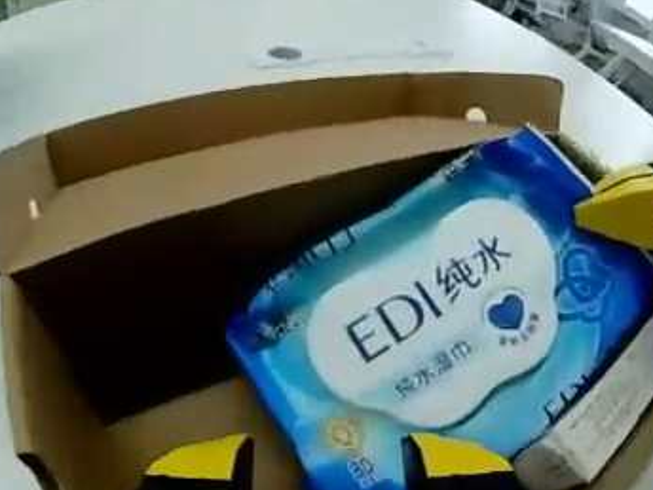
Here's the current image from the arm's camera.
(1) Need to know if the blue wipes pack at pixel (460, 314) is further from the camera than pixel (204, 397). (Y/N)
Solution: N.
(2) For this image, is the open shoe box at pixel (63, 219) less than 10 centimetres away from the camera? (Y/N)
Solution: N.
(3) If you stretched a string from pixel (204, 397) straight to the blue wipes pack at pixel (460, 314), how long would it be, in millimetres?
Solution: 121 millimetres.
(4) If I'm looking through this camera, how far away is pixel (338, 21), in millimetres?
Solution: 538 millimetres.
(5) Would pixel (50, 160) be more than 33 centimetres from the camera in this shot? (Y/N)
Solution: N.
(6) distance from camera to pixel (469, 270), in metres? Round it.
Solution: 0.15 metres.
